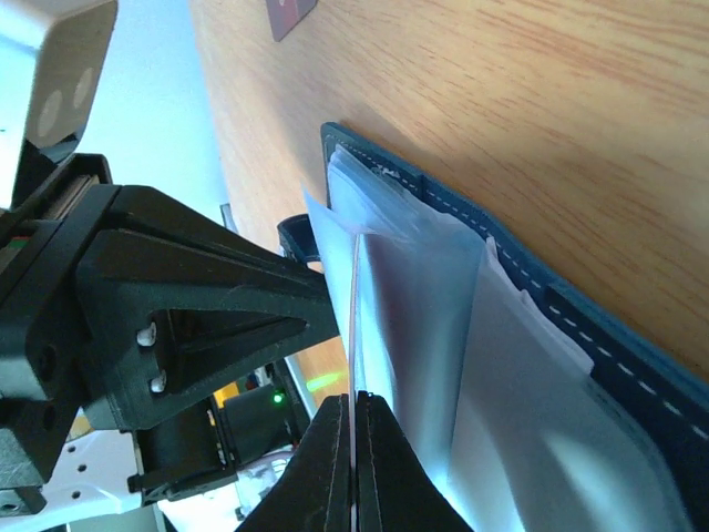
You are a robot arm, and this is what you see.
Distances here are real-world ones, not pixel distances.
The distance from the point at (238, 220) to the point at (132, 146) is 16.4 centimeters.
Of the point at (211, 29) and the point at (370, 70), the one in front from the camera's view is the point at (370, 70).
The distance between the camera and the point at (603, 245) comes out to 6.1 centimeters.
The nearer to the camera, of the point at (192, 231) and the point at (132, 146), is the point at (192, 231).
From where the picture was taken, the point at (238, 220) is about 49.1 centimeters away.
